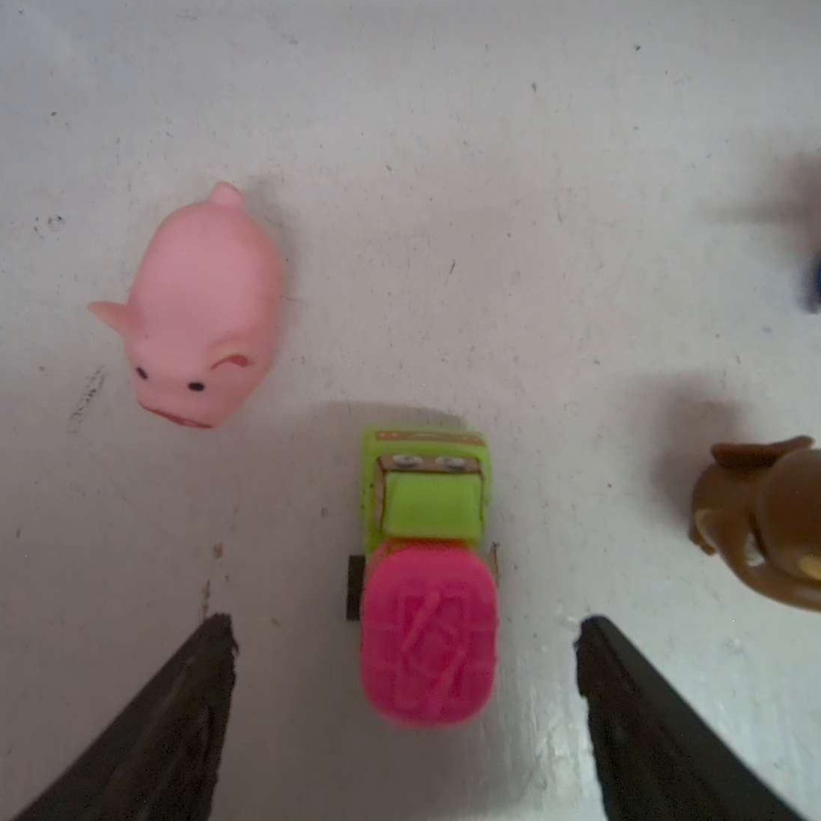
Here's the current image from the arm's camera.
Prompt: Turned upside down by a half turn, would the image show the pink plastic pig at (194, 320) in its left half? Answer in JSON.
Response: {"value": "no"}

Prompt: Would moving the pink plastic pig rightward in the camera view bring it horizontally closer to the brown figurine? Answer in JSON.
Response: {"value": "yes"}

